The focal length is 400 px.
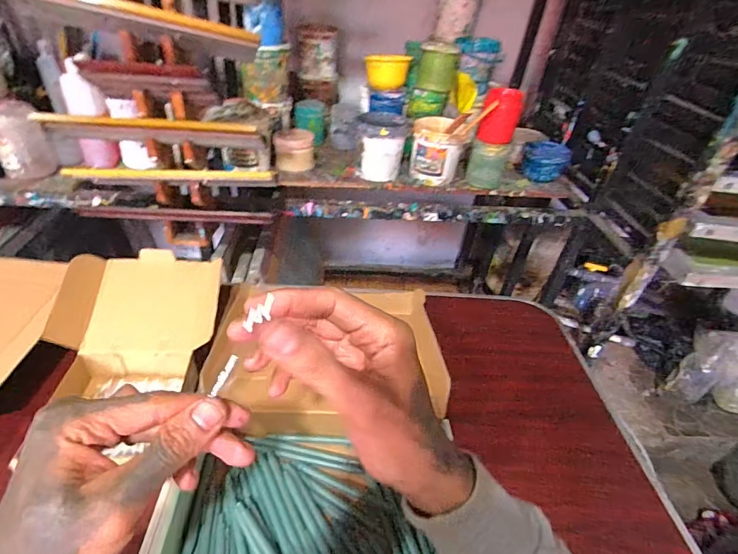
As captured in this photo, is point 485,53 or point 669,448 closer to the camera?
point 485,53

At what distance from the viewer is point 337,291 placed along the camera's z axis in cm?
23.1

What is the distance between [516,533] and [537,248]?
1156 mm

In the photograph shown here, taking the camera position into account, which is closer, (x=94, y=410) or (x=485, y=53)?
(x=94, y=410)

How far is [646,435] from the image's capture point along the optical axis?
49.66 inches

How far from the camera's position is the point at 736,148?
63.2 centimetres

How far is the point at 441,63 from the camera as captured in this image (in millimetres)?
992

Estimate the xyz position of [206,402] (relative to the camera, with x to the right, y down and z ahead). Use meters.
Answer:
(-0.088, 0.068, 0.208)

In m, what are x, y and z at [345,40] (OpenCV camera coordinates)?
(-0.077, -0.708, 1.240)

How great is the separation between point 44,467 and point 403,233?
1.558 m

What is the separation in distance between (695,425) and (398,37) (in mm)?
1465

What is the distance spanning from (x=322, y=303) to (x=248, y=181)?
1.902ft

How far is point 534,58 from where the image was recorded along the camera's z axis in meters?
1.247

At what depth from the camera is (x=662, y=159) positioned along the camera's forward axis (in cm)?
75.1

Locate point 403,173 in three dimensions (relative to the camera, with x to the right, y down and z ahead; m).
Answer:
(0.084, -0.259, 1.032)

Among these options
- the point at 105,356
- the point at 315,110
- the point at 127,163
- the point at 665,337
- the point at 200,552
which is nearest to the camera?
the point at 200,552

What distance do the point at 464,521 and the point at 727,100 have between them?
0.745 m

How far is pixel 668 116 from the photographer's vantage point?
2.454 ft

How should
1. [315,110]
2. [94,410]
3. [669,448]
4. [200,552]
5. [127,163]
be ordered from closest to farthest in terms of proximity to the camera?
[94,410], [200,552], [127,163], [315,110], [669,448]

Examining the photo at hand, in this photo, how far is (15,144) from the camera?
0.773 m

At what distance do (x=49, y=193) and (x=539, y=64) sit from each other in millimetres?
1307

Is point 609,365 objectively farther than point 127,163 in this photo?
Yes

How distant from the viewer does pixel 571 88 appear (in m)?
1.076
